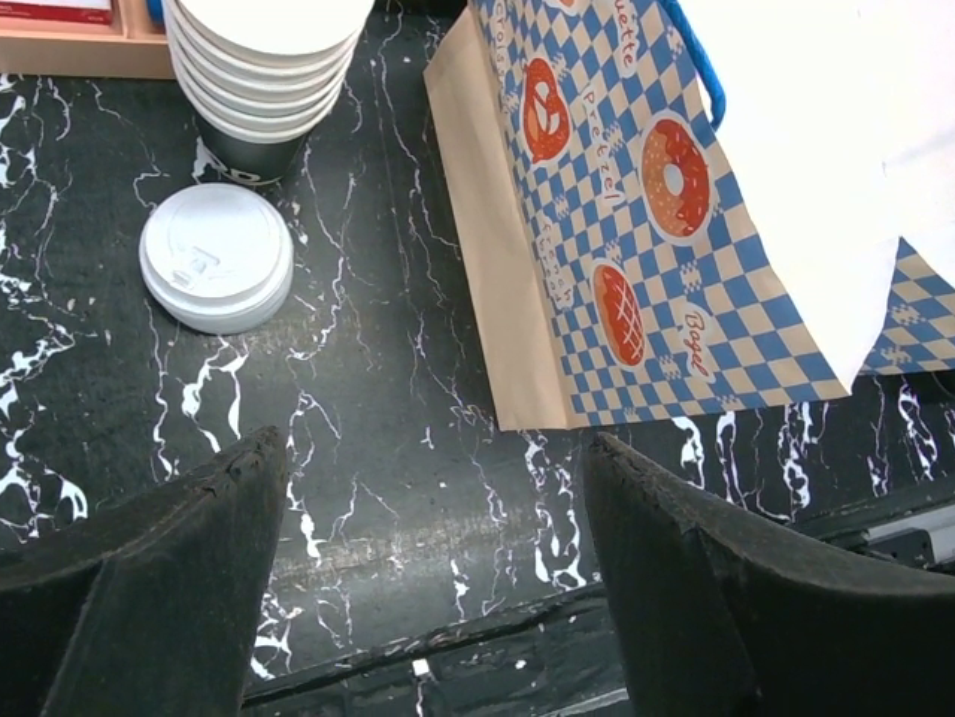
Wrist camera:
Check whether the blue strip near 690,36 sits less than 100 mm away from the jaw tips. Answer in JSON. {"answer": false}
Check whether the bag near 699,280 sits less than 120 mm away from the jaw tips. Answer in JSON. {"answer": false}
